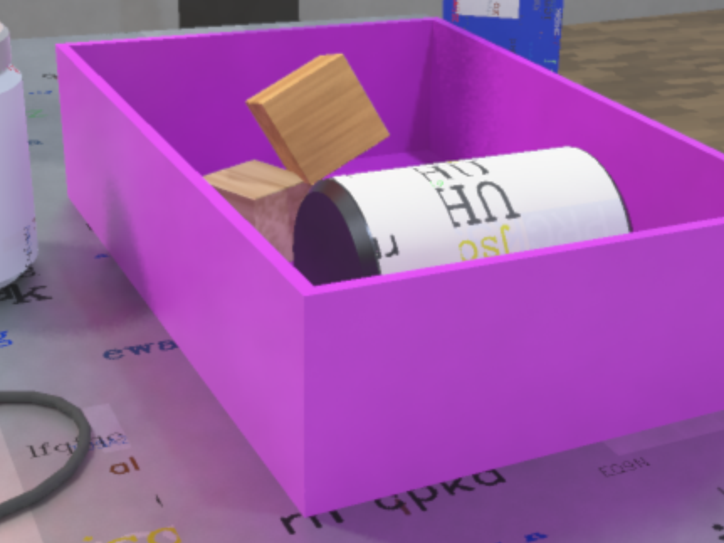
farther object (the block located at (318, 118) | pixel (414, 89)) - Pixel (414, 89).
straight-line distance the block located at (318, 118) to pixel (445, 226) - 0.125 m.
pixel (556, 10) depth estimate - 0.718 m.
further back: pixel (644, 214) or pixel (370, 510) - Pixel (644, 214).
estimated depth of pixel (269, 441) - 0.422 m.
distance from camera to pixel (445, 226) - 0.445 m.
